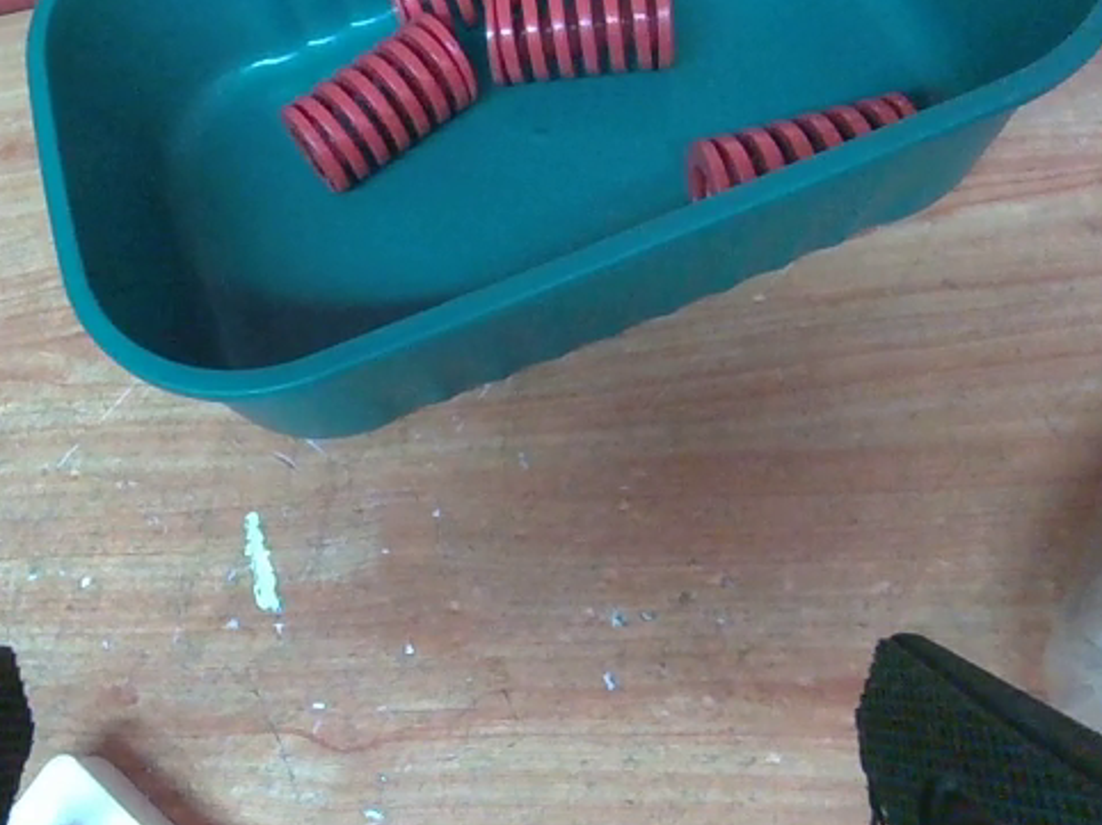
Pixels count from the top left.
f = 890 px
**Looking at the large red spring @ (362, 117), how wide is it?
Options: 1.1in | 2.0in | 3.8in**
1.1in

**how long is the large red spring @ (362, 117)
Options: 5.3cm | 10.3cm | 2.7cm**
5.3cm

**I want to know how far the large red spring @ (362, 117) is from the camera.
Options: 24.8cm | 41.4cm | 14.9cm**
24.8cm

